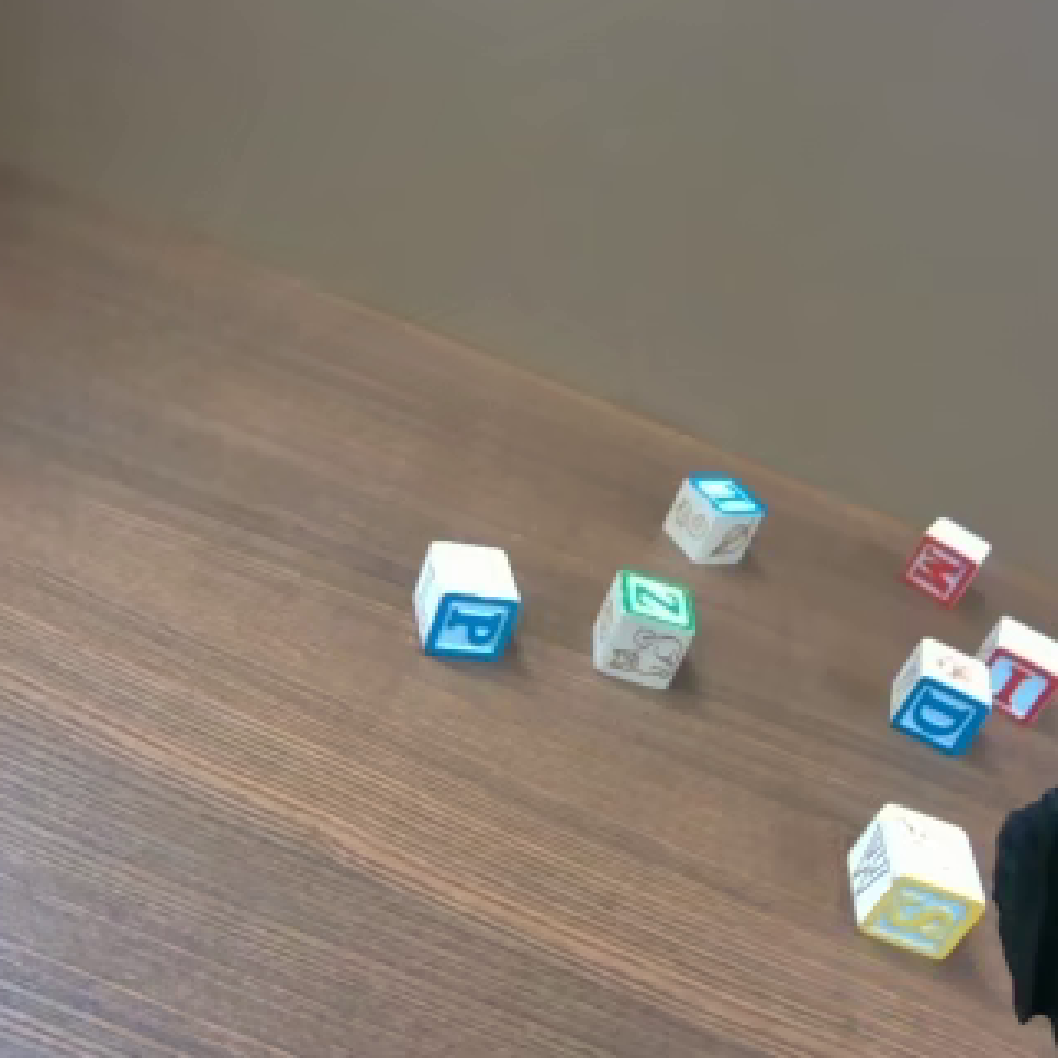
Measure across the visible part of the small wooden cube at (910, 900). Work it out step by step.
Real size ≈ 4.1 cm
Opposite edges: (896, 945), (937, 820)
Apparent size = √((937 - 896)² + (945 - 820)²) = 132 px
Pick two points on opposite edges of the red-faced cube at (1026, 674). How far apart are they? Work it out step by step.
Real size ≈ 3.7 cm
Opposite edges: (982, 645), (1054, 693)
Apparent size = √((1054 - 982)² + (693 - 645)²) = 87 px
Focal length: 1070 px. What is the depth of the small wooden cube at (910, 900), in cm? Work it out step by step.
Distance = focal length × real size / apparent size = 1070 × 4.1 / 132 = 33.2 cm
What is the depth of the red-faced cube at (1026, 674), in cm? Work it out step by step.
Distance = focal length × real size / apparent size = 1070 × 3.7 / 87 = 45.5 cm
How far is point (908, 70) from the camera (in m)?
0.529
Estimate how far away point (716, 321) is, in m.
0.606
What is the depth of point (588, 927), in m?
0.306
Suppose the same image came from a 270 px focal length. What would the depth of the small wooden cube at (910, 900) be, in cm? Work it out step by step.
Distance = focal length × real size / apparent size = 270 × 4.1 / 132 = 8.4 cm
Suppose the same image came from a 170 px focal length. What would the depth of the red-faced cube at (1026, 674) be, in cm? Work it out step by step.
Distance = focal length × real size / apparent size = 170 × 3.7 / 87 = 7.2 cm
